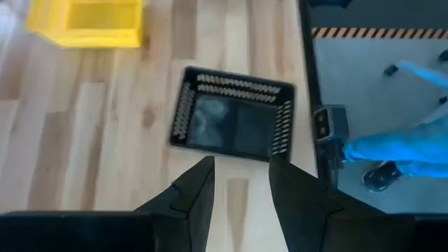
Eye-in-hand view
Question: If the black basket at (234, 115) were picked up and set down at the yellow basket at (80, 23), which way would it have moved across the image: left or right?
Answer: Left.

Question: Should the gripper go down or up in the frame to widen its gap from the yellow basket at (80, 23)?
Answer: Down.

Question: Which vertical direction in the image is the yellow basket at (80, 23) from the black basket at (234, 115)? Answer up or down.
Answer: Up.

